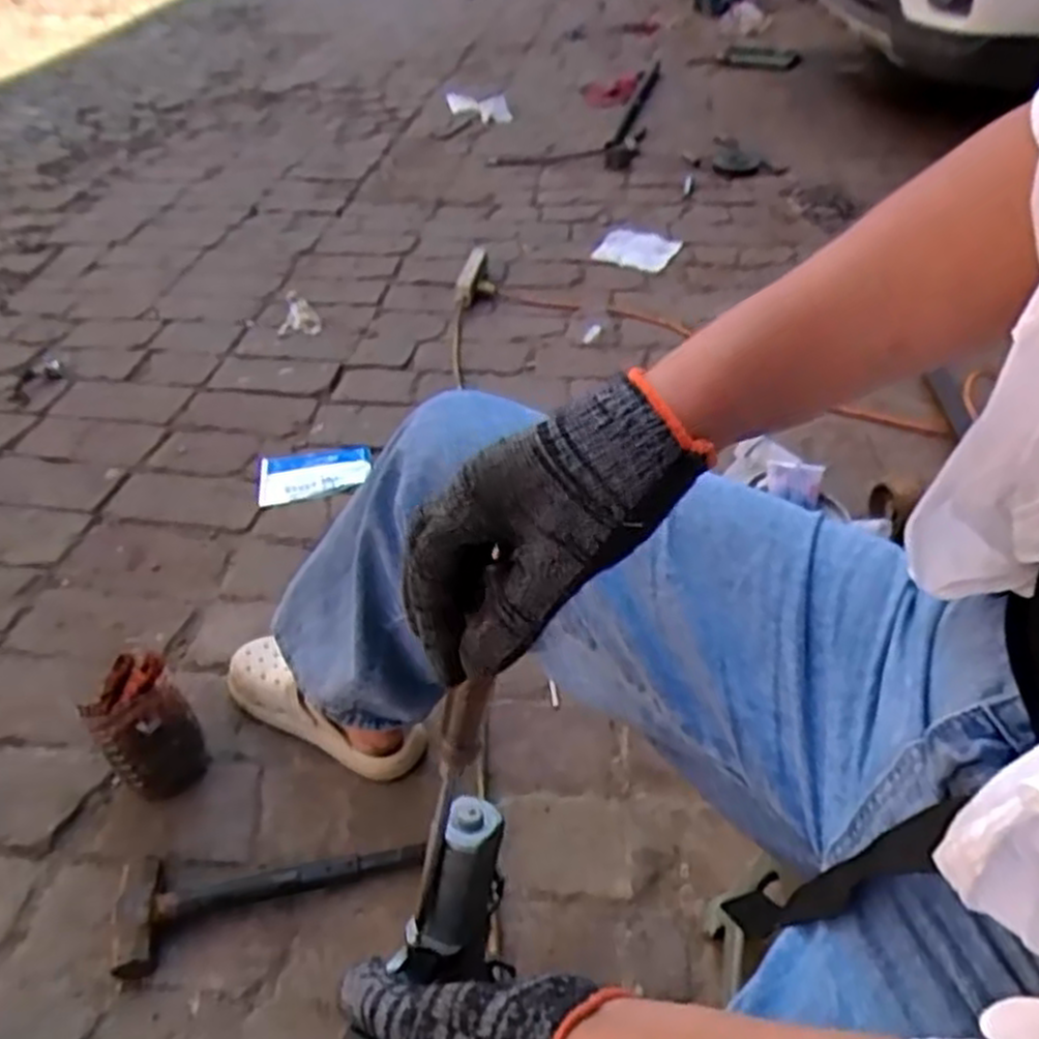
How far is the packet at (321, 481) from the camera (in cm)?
131.5
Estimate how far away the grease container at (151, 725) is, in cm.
88.1
